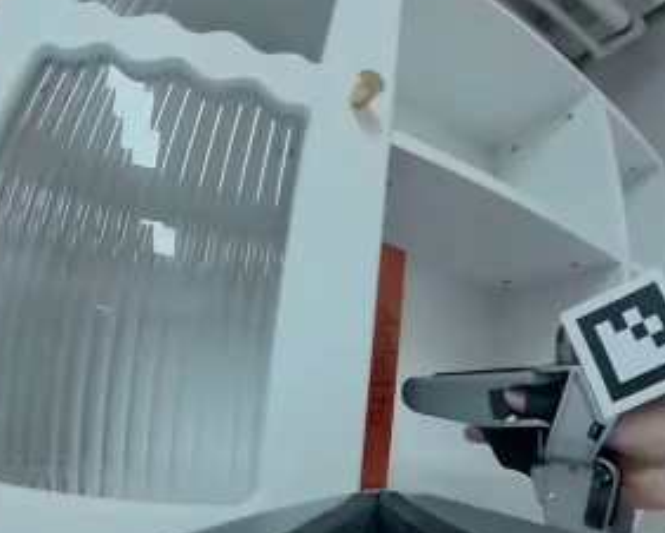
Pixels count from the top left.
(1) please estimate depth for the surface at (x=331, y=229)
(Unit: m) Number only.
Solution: 0.222
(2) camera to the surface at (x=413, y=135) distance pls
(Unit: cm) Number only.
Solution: 61.1
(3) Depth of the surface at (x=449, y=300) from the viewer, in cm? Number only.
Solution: 55.4
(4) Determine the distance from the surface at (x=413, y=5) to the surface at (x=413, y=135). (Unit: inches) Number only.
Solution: 8.4
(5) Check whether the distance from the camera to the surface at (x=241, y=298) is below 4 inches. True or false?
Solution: False.
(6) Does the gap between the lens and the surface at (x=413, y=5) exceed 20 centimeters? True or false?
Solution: True.
